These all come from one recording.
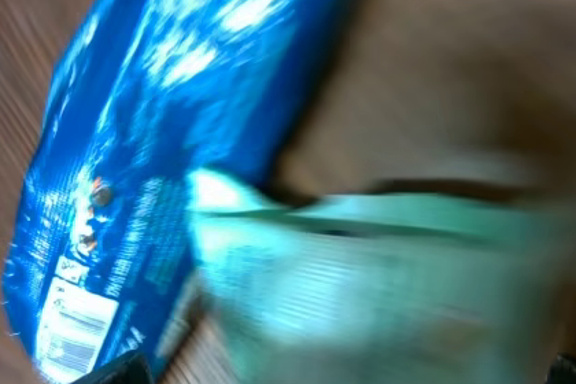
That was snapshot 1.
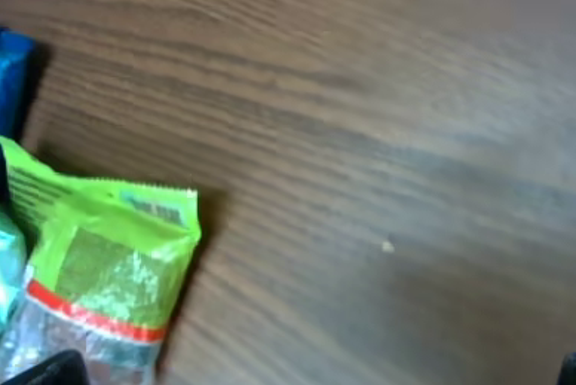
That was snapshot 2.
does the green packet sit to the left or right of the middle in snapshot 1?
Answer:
right
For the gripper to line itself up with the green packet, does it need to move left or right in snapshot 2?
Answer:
left
